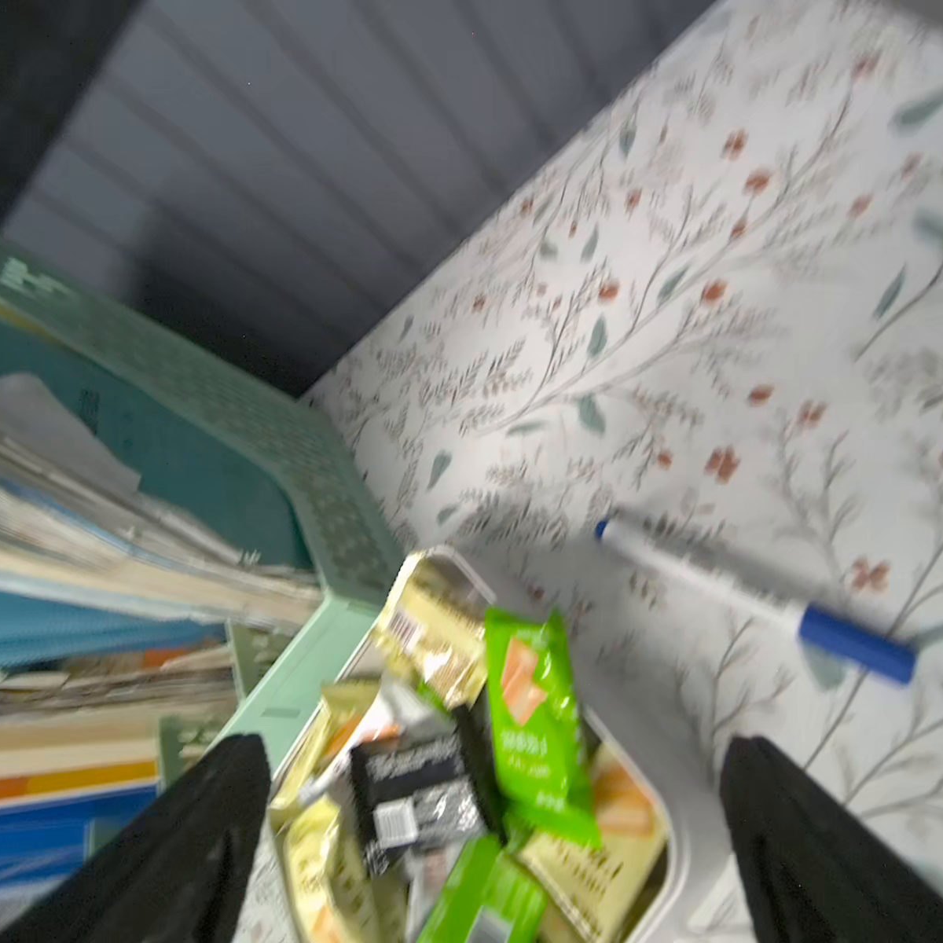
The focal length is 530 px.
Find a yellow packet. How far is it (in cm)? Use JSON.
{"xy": [431, 630], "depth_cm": 27.2}
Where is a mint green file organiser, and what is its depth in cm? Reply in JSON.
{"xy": [12, 286], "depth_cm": 30.4}
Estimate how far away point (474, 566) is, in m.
0.278
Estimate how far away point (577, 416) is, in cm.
34.6
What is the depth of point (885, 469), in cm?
23.2
